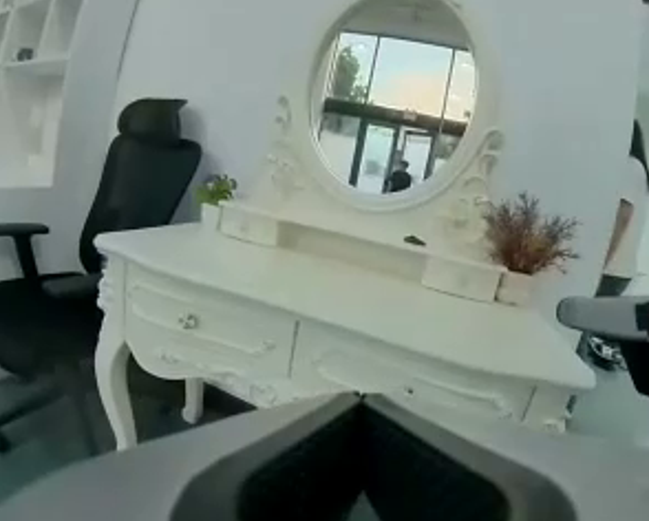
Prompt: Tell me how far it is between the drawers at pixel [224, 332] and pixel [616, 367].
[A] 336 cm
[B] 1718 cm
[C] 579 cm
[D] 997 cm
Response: A

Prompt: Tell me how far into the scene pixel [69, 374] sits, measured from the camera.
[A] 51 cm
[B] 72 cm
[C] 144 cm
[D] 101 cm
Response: D

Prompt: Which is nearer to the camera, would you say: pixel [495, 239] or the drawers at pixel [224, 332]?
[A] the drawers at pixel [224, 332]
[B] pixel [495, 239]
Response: A

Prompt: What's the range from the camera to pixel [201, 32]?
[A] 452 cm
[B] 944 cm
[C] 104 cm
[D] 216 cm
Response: C

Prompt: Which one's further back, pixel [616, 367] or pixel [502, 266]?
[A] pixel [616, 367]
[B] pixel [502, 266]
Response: A

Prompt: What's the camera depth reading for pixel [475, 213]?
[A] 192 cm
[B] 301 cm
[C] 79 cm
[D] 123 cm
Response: C

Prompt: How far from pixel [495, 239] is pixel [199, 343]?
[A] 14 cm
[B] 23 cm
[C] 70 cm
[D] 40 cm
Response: C

